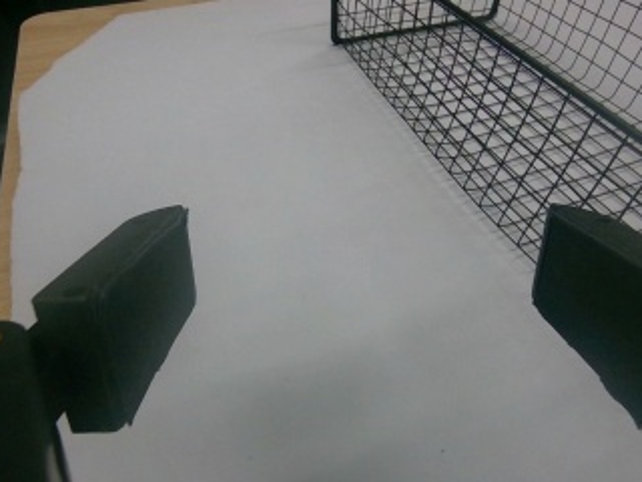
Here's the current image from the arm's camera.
(1) Estimate the distance between the camera and the point at <472, 446>. Tell me briefly.
Solution: Somewhere near 14.2 cm.
(2) Taking depth into account, what's the distance between the point at <301, 151> and the point at <472, 446>? Tell me briefly.
Solution: About 16.8 cm.
(3) Find which of the point at <366, 35> and the point at <301, 151> lies farther from the camera. Tell me briefly.
Solution: The point at <366, 35> is the more distant one.
